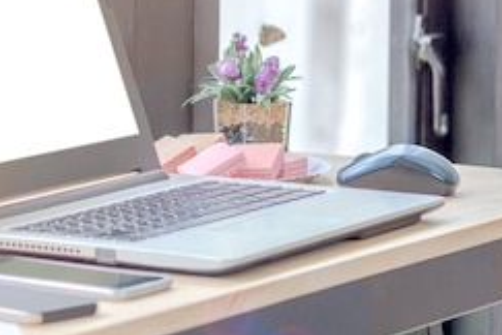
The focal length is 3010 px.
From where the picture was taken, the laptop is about 2.18 m away.
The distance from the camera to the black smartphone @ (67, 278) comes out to 1.89 m.
